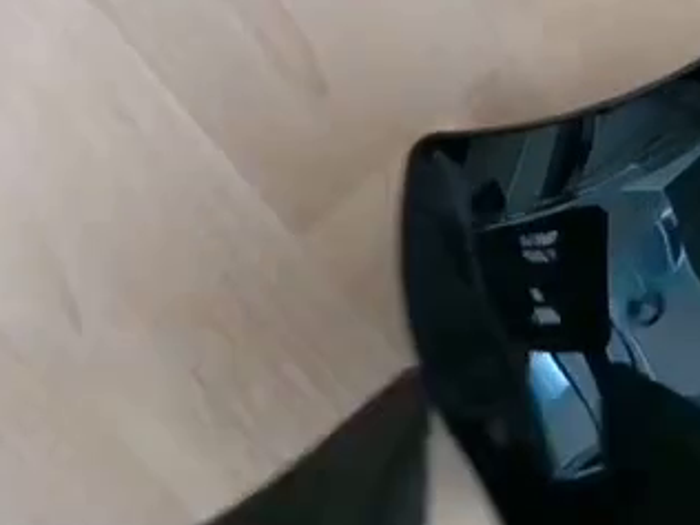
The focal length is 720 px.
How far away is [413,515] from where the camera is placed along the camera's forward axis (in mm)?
84

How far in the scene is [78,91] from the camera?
4.86 inches

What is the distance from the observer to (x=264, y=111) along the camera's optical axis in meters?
0.125

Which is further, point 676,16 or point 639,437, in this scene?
point 676,16

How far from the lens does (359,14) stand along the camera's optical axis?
0.122 metres

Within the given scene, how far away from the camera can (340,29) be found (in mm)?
123

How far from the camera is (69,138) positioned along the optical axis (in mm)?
125

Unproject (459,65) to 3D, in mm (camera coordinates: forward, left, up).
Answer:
(125, -19, 35)

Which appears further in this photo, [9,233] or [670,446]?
[9,233]

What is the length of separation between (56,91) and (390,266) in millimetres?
62

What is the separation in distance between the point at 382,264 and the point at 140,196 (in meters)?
0.043

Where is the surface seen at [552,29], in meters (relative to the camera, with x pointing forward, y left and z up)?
(0.124, -0.036, 0.041)

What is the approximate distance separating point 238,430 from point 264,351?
1.6cm

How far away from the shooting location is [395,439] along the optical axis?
0.256 feet

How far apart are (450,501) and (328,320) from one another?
45 mm

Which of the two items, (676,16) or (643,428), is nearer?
(643,428)

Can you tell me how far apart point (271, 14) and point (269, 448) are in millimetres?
78

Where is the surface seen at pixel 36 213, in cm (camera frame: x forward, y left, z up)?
(12.6, 5.2, 0.8)

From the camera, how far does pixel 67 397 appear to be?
0.132 meters

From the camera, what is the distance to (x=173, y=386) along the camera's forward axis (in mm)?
134
